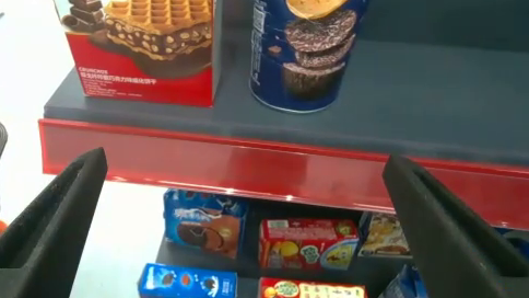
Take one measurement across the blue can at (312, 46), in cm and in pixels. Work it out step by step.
True span ≈ 6.1 cm
Opposite edges: (251, 45), (352, 48)
Apparent span = √((352 − 251)² + (48 − 45)²) = 101 px
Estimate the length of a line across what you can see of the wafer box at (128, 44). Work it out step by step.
True span ≈ 9.5 cm
Opposite edges: (69, 44), (219, 44)
Apparent span = 219 − 69 = 150 px
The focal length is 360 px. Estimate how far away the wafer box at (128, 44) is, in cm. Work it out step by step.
Distance = focal length × true span ÷ apparent span = 360 × 9.5 ÷ 150 = 22.8 cm
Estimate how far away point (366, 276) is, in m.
0.58
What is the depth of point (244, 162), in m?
0.24
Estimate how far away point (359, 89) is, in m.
0.27
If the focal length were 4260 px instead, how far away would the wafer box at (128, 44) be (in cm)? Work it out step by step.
Distance = focal length × true span ÷ apparent span = 4260 × 9.5 ÷ 150 = 269.8 cm
